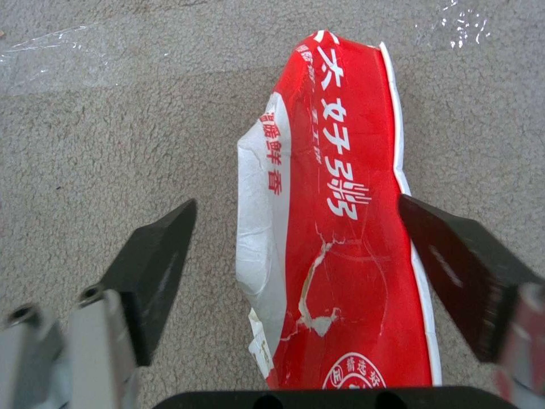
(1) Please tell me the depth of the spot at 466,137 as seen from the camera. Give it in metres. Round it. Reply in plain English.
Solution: The estimated depth of the spot at 466,137 from the camera is 0.17 metres.
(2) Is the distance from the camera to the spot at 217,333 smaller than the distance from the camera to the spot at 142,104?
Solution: Yep
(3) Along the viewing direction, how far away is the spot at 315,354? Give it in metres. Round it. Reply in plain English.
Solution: The distance from the camera to the spot at 315,354 is 0.11 metres.
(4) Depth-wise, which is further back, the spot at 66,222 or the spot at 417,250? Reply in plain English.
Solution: Of the spot at 66,222 and the spot at 417,250, the one sitting further away is the spot at 66,222.
